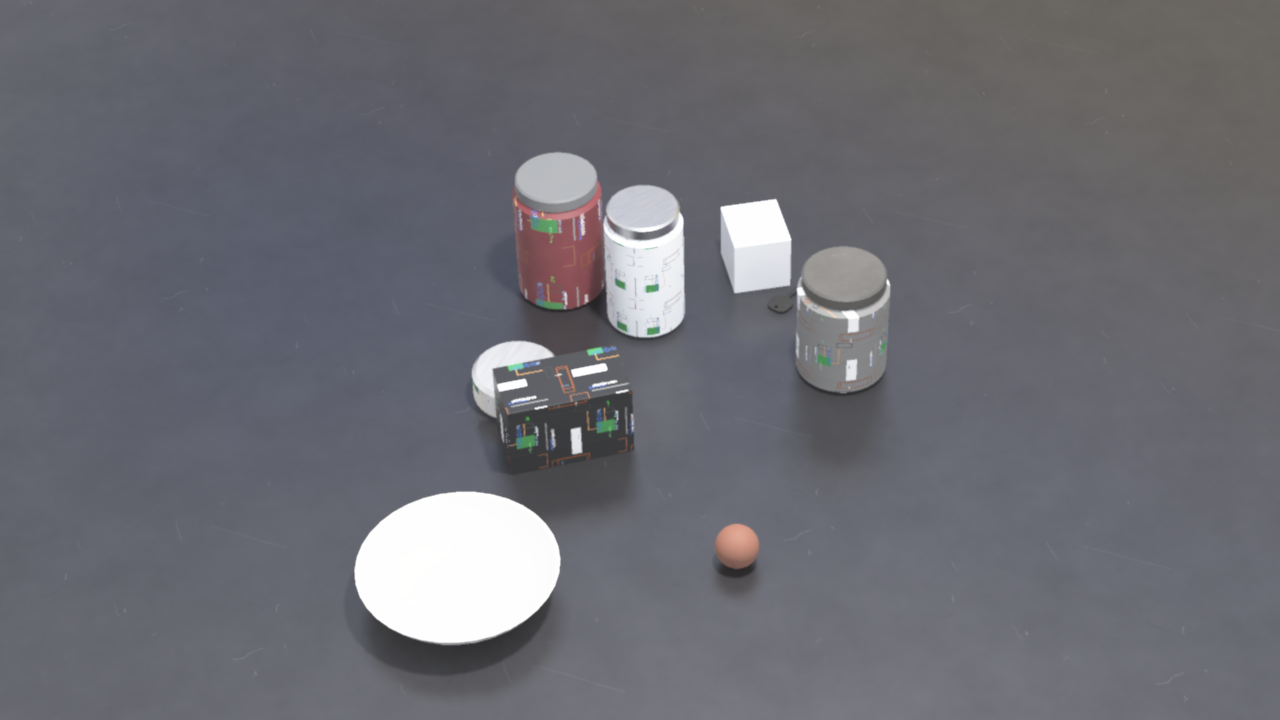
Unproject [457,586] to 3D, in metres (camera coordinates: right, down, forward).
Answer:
(-0.164, 0.203, 2.207)

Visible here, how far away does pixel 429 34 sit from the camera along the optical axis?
9.387 feet

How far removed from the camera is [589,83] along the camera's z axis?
2.781 metres

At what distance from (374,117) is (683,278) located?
19.43 inches

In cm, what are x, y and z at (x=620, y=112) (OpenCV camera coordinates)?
(-2.2, -27.6, 273.8)

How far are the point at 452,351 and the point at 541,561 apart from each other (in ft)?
1.068

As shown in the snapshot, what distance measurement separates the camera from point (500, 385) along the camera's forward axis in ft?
7.519

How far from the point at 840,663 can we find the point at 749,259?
0.505 meters

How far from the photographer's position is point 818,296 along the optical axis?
91.20 inches

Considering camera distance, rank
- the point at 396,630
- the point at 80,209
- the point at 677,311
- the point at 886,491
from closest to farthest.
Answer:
the point at 396,630
the point at 886,491
the point at 677,311
the point at 80,209

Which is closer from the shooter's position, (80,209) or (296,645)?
(296,645)

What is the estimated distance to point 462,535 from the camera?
224.3cm

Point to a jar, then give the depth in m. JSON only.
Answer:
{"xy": [842, 319], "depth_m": 2.319}

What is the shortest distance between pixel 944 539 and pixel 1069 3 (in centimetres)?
88.9

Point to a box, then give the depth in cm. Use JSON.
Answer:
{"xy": [563, 409], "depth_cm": 227.8}

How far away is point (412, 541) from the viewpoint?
7.326 feet

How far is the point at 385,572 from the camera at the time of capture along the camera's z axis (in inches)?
86.83

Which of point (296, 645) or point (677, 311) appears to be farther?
point (677, 311)

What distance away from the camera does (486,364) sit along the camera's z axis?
2380 millimetres
